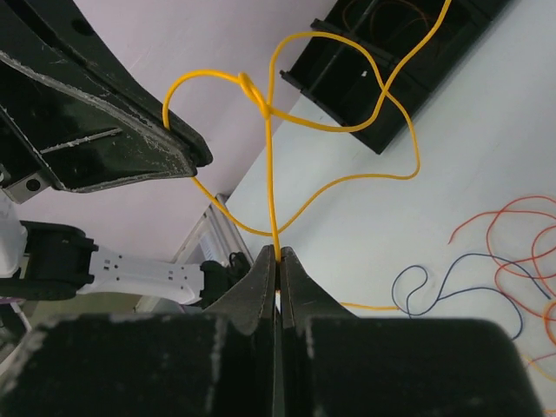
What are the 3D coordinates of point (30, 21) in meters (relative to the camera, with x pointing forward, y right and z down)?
(0.139, -0.103, -0.078)

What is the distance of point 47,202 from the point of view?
745mm

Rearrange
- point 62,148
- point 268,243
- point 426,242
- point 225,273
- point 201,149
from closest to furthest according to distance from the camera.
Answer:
point 201,149 → point 62,148 → point 426,242 → point 225,273 → point 268,243

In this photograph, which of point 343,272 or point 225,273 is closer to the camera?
point 343,272

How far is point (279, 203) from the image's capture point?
0.74m

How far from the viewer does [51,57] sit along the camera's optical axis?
0.13 m

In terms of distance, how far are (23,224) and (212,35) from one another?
47.3 centimetres

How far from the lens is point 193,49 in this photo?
664mm

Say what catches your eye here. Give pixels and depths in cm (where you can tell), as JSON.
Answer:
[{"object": "yellow cable", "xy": [270, 192]}, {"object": "tray", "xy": [382, 70], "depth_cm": 54.8}]

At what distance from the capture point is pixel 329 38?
2.218ft

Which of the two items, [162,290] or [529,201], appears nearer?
[529,201]

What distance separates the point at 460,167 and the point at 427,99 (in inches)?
5.29

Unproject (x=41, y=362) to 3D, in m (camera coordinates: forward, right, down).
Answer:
(0.031, -0.022, 0.014)

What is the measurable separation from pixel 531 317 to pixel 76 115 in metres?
0.47

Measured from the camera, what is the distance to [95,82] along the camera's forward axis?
134 mm

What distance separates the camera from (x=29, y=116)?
0.15 m

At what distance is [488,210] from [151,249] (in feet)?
2.69

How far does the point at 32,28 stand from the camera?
0.455ft
